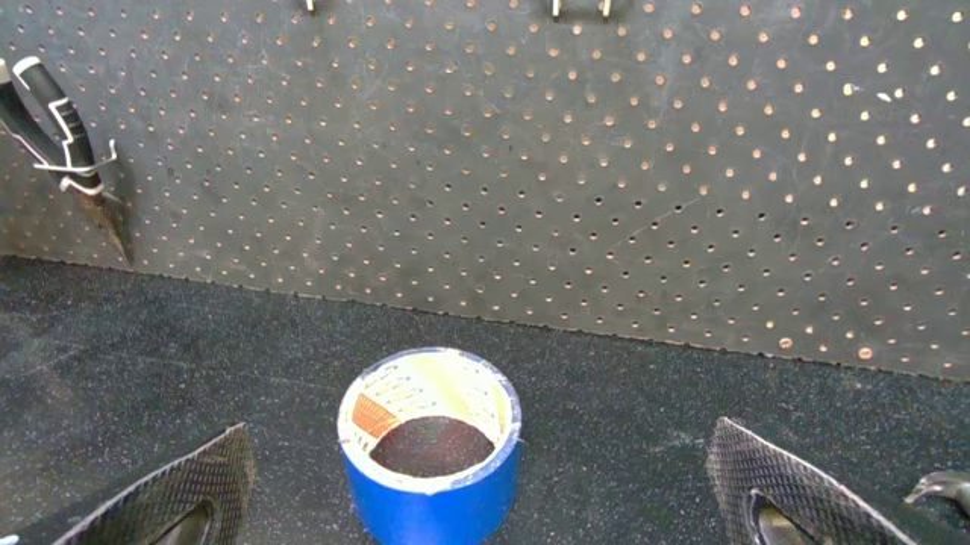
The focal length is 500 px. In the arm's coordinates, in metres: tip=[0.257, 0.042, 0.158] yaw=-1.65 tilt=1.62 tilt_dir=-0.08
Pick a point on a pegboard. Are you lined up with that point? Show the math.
Pegboard: at (669, 173)
Where the gripper would land, going straight down: below the picture
Gap right in the picture ≈ 0.099 m
Gap up in the picture ≈ 0.234 m
Picture right, in the arm's axes = (cos(yaw), sin(yaw)) = (cos(-1.65), sin(-1.65)) = (-0.079, -0.997)
Picture up, in the arm's axes = (-sin(yaw), cos(yaw)) = (0.997, -0.079)
Move = gap right * picture right + gap up * picture up = 0.099 * (-0.079, -0.997) + 0.234 * (0.997, -0.079) = (0.225, -0.117) m
Target = tip + move = (0.257, 0.042) + (0.225, -0.117) = (0.482, -0.075) m
Length of the move = sqrt(0.225^2 + (-0.117)^2) = 0.254 m
Lined up (within 0.02 m)? 0.254 >= 0.02, so no
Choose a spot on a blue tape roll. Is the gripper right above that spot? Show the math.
Blue tape roll: at (449, 513)
Where the gripper would land, going straight down: below the picture
Gap right in the picture ≈ -0.016 m
Gap up in the picture ≈ 0.052 m
Picture right, in the arm's axes = (cos(yaw), sin(yaw)) = (cos(-1.65), sin(-1.65)) = (-0.079, -0.997)
Picture up, in the arm's axes = (-sin(yaw), cos(yaw)) = (0.997, -0.079)
Move = gap right * picture right + gap up * picture up = -0.016 * (-0.079, -0.997) + 0.052 * (0.997, -0.079) = (0.053, 0.012) m
Target = tip + move = (0.257, 0.042) + (0.053, 0.012) = (0.310, 0.054) m
Length of the move = sqrt(0.053^2 + 0.012^2) = 0.054 m
Lined up (within 0.02 m)? 0.054 >= 0.02, so no
